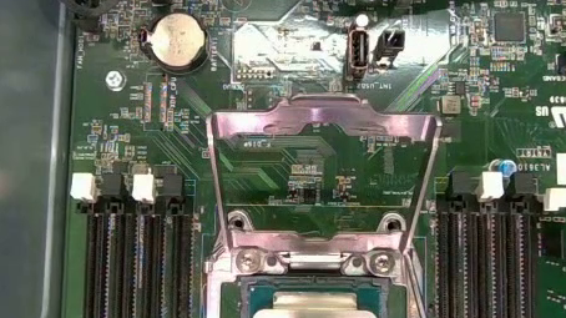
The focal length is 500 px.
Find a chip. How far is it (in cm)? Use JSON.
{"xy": [508, 24], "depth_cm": 18.4}
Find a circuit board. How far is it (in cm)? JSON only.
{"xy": [546, 86], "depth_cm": 18.1}
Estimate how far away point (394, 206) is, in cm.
17.8
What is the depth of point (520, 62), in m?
0.182
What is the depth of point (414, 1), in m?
0.186
